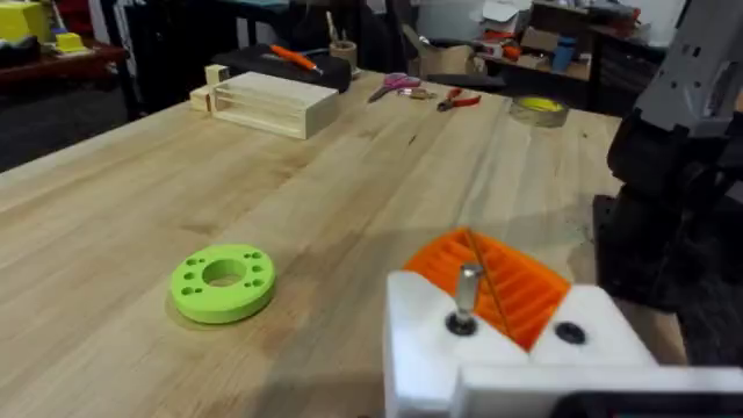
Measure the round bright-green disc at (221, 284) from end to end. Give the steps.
Real size ≈ 8.6 cm
Endpoints: (171, 284), (273, 284)
Size in the image = 273 - 171 = 102 px
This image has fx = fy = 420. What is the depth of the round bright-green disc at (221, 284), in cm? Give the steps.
Distance = focal length · real size / size in the image = 420 · 8.6 / 102 = 35.4 cm
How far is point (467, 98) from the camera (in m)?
0.898
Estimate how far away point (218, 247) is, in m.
0.405
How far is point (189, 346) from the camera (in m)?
0.333
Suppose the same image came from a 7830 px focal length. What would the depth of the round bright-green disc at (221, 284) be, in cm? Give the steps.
Distance = focal length · real size / size in the image = 7830 · 8.6 / 102 = 660.2 cm
